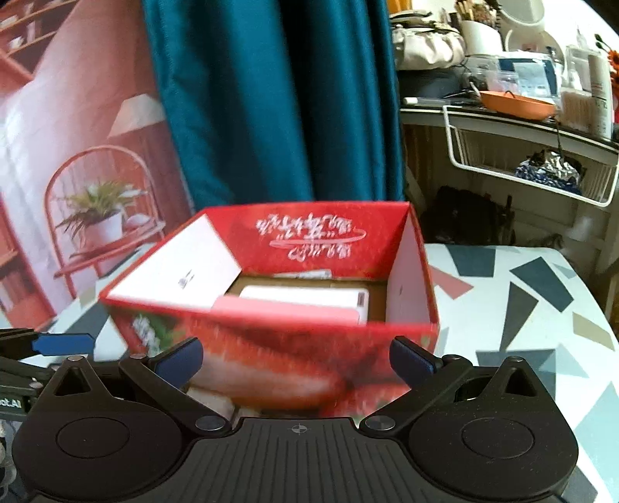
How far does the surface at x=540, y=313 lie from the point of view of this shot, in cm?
Approximately 29cm.
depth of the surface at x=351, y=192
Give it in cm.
I'd say 51cm.
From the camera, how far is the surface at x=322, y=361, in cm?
That's 19cm.
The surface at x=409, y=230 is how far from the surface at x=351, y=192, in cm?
Around 22cm.
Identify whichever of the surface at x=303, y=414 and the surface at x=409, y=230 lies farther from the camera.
I think the surface at x=409, y=230.
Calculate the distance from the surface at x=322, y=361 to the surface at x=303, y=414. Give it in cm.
approx 8cm
